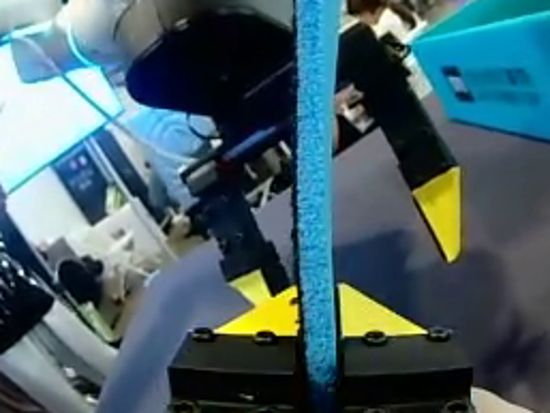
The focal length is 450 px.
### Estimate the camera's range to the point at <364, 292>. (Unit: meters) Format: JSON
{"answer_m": 0.429}

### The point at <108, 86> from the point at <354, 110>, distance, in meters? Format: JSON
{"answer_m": 1.057}

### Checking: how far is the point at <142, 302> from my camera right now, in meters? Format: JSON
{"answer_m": 0.836}

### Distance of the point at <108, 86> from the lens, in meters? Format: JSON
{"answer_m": 1.796}

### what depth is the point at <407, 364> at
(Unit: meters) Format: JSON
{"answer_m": 0.080}

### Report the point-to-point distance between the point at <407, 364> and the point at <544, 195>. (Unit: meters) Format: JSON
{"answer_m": 0.349}

